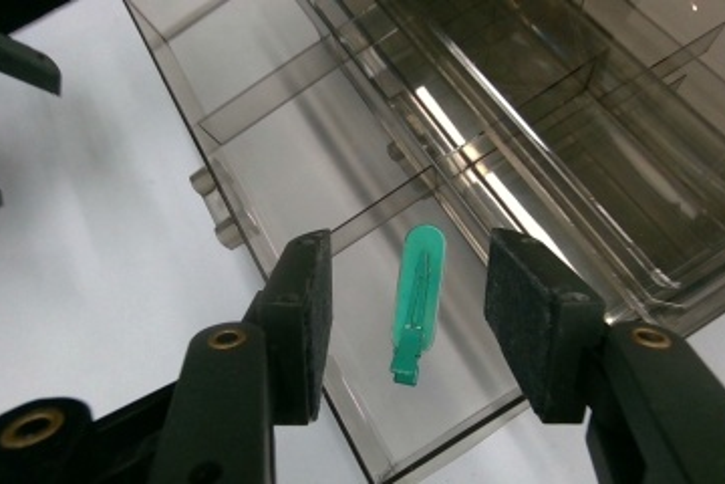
(1) If I'm looking through this camera, how far away is the green clip? Answer in a sentence.
Solution: The green clip has a depth from the camera of 0.139 meters.
(2) How wide should I open the fingers to get around the green clip? Answer in a sentence.
Solution: Measured across, the green clip comes to 0.012 meters.
